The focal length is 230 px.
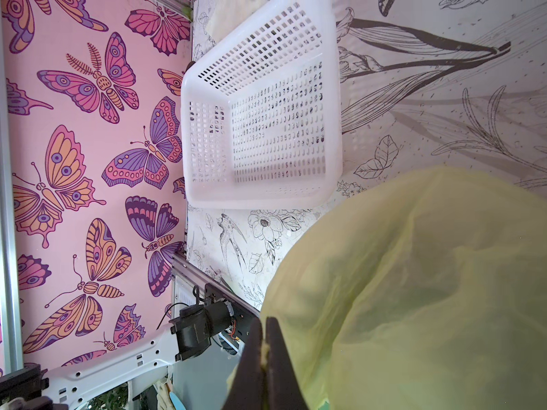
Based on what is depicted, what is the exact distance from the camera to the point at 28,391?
313 millimetres

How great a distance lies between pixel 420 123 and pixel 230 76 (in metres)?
0.35

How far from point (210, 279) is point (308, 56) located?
1.808 feet

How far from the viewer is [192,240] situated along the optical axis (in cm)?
69.6

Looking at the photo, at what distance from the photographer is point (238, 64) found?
0.42 m

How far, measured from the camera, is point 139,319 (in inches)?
29.09

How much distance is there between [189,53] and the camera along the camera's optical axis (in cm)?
72.2

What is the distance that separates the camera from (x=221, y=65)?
0.43 m

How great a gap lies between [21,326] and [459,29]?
0.95 m

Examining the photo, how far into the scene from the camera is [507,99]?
0.25 m

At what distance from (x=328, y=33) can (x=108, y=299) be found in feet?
2.65

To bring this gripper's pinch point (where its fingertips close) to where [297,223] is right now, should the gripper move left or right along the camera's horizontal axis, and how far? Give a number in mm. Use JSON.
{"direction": "right", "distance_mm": 47}

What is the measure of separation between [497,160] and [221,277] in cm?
56.1

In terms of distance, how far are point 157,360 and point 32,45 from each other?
0.67 metres

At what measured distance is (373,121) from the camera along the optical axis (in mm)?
334

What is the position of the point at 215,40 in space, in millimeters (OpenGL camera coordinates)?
(-144, 379, -557)

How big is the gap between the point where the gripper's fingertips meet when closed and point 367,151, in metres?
0.31

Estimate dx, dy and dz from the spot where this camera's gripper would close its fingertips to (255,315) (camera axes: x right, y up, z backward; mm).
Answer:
(-38, -180, -418)

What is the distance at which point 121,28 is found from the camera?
58.0cm

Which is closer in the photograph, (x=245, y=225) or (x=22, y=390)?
(x=22, y=390)

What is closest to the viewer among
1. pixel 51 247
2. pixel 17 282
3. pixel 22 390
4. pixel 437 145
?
pixel 437 145

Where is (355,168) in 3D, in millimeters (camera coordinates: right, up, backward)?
(123, 52, -355)

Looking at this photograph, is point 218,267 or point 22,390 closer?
point 22,390

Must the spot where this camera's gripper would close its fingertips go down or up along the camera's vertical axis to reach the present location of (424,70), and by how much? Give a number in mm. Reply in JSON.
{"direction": "up", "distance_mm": 204}

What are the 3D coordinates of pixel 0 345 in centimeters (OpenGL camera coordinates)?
(-62.5, -30.2, -50.3)

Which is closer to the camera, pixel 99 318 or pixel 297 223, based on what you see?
pixel 297 223

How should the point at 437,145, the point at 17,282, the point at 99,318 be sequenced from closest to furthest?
the point at 437,145 < the point at 17,282 < the point at 99,318
